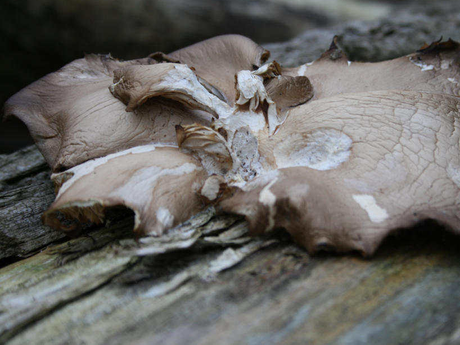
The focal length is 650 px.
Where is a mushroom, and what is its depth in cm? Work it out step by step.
Position in the image: (103, 118)
Endpoints: (4, 116), (267, 55)
Size in the image = sqrt((267 - 4)^2 + (116 - 55)^2) = 270 px
Actual size: about 7.2 cm
Distance = focal length * actual size / size in the image = 650 * 7.2 / 270 = 17.3 cm
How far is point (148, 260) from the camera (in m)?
0.149
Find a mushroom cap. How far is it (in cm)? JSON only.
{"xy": [391, 174], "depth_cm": 15.1}
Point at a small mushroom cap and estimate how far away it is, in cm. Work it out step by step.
Position in the image: (131, 189)
Endpoints: (55, 199), (204, 179)
Size in the image = sqrt((204 - 55)^2 + (199 - 179)^2) = 150 px
Actual size: about 3.6 cm
Distance = focal length * actual size / size in the image = 650 * 3.6 / 150 = 15.6 cm
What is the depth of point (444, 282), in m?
0.144
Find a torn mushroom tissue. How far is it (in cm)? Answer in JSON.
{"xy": [284, 145], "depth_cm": 16.4}
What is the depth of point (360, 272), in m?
0.145
